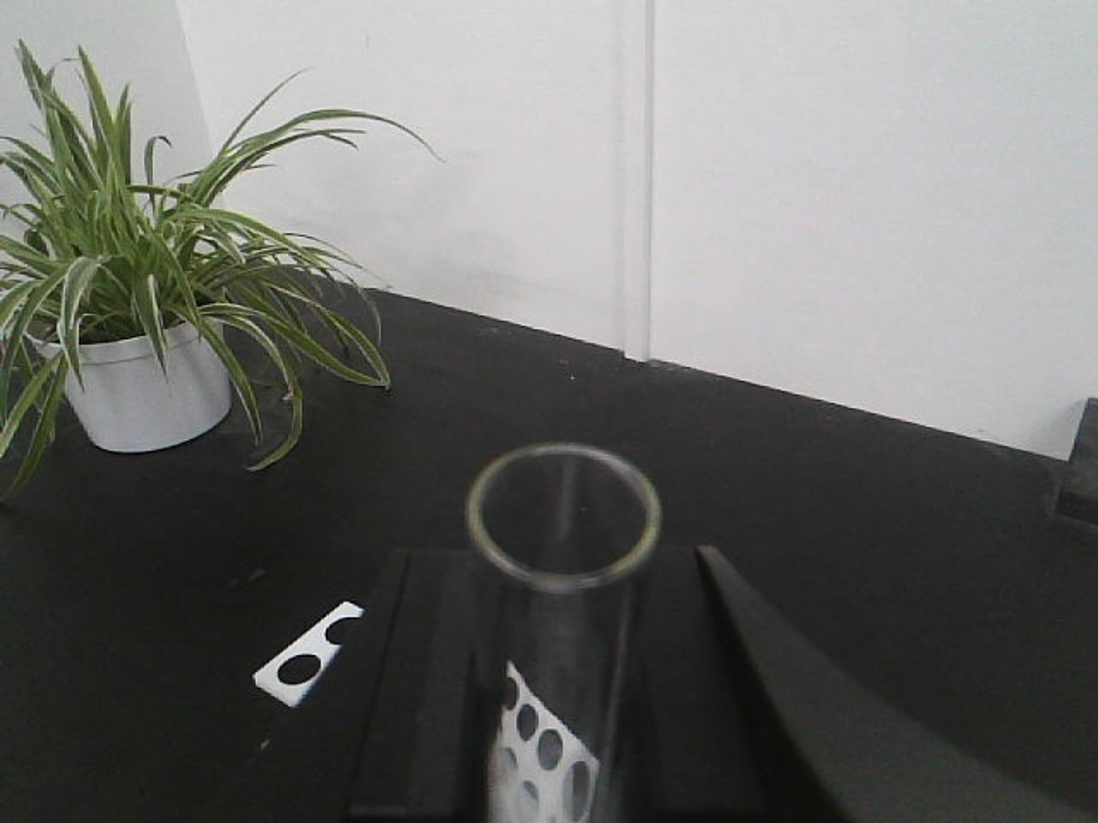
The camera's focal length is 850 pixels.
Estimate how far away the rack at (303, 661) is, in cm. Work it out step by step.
True span ≈ 6.8 cm
Opposite edges: (270, 695), (357, 608)
Span in the image = √((357 - 270)² + (695 - 608)²) = 123 px
Distance = focal length × true span / span in the image = 850 × 6.8 / 123 = 47.0 cm
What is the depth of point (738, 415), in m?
0.849
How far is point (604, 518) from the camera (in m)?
0.100
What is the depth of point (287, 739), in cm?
7.8
